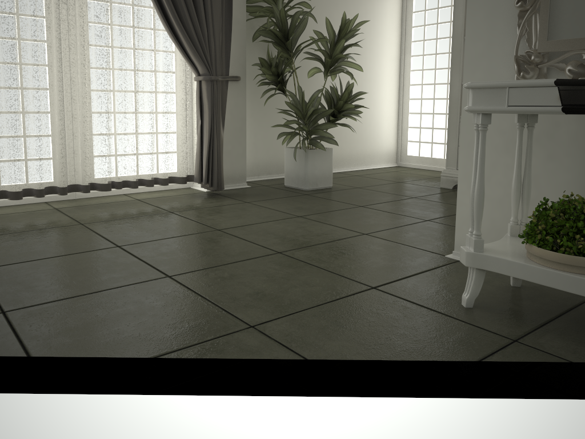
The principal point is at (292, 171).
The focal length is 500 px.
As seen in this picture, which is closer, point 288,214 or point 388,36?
point 288,214

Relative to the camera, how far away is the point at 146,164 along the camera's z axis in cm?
385

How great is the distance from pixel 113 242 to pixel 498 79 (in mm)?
2040

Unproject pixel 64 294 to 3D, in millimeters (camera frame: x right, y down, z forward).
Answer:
(-864, 465, 1909)

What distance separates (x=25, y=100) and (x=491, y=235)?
2.97 meters

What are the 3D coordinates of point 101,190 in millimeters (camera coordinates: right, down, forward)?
(-1380, 136, 3641)

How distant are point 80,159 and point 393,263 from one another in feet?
7.80

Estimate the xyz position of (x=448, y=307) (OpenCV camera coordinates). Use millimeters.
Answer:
(561, 490, 1819)

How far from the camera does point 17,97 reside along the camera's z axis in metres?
3.23

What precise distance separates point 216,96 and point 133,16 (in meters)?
0.82

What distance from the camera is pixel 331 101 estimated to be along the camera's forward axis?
4432 mm

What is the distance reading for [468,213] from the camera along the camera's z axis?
237cm

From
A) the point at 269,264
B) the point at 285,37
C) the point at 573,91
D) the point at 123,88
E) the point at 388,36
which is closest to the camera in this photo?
the point at 573,91

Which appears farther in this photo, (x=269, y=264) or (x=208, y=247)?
(x=208, y=247)

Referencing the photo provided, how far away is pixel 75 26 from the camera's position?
348 centimetres

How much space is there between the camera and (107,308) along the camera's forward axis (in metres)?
1.78

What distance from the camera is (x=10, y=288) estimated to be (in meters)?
1.97

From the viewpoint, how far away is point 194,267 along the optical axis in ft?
7.36

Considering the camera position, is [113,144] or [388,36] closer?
[113,144]

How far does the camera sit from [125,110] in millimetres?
3750

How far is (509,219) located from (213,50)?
8.39 feet

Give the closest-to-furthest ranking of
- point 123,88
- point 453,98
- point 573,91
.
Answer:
point 573,91, point 123,88, point 453,98

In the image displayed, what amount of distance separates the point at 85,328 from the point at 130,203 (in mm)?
2183
